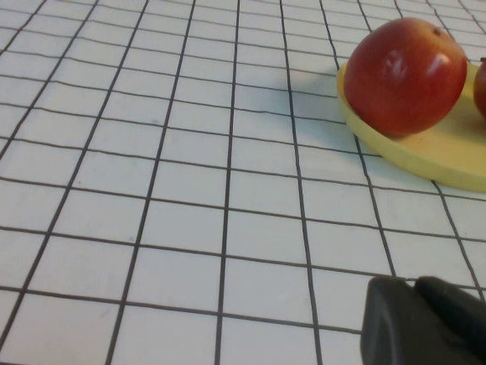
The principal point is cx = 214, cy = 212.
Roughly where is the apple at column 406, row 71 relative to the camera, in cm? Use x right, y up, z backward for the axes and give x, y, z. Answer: (13.0, 9.6, -34.8)
